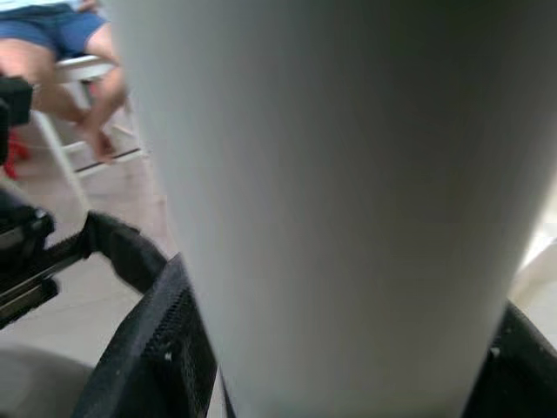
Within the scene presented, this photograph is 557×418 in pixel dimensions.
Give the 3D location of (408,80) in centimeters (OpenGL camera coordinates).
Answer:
(1.3, 1.3, -3.7)

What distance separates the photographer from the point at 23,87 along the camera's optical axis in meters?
0.145

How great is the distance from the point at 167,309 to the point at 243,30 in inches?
1.94

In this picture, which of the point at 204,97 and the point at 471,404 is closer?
the point at 204,97

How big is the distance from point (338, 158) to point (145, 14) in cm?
2.7

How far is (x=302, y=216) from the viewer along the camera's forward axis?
0.044m

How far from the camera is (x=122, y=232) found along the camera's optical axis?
0.595ft

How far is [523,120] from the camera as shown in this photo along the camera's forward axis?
0.041 meters

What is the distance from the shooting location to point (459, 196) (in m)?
0.043

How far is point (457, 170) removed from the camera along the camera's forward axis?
42mm

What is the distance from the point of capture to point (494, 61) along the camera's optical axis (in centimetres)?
3.7

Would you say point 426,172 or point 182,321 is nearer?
point 426,172

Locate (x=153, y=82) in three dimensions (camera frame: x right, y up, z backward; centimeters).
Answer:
(-1.5, 1.5, -4.2)

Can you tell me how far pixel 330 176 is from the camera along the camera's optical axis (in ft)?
0.136

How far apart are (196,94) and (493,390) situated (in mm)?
69

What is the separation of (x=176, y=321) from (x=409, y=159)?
48 mm

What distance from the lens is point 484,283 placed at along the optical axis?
52mm

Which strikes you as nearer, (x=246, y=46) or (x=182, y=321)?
(x=246, y=46)

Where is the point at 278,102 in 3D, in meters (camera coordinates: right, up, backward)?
(0.000, 0.011, -0.039)
